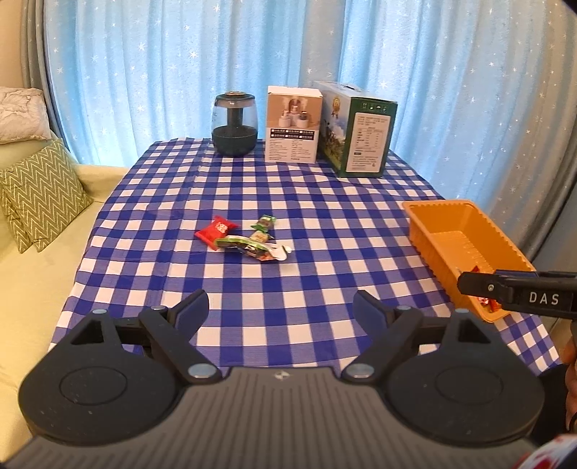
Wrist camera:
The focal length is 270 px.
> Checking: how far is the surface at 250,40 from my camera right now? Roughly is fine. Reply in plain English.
The surface at 250,40 sits 0.74 meters from the camera.
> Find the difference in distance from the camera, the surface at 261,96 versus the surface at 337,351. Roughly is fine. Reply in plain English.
Measured from the camera, the surface at 261,96 sits behind the surface at 337,351 by 0.57 meters.
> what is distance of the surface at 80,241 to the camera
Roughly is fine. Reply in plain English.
The surface at 80,241 lies at roughly 0.86 meters from the camera.
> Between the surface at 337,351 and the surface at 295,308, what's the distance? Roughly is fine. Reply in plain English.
Going straight from the surface at 337,351 to the surface at 295,308 covers 0.08 meters.
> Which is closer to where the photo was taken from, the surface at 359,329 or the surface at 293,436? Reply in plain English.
For the surface at 359,329 versus the surface at 293,436, closer to the camera is the surface at 293,436.
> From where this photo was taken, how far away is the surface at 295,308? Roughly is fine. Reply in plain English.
By my estimate, the surface at 295,308 is 0.35 meters from the camera.
